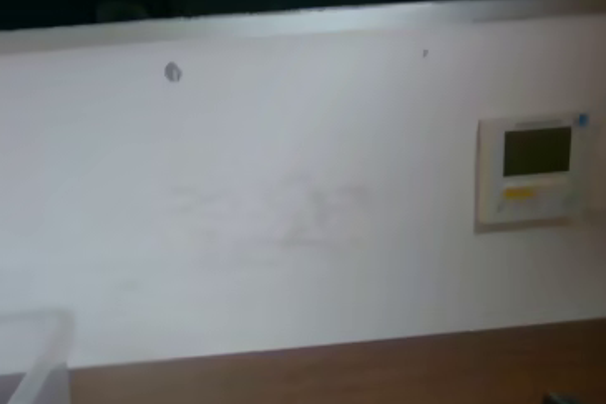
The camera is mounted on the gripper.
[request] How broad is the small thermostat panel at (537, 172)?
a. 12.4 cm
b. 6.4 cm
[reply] a
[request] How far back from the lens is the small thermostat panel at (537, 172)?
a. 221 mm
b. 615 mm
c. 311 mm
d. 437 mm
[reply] b
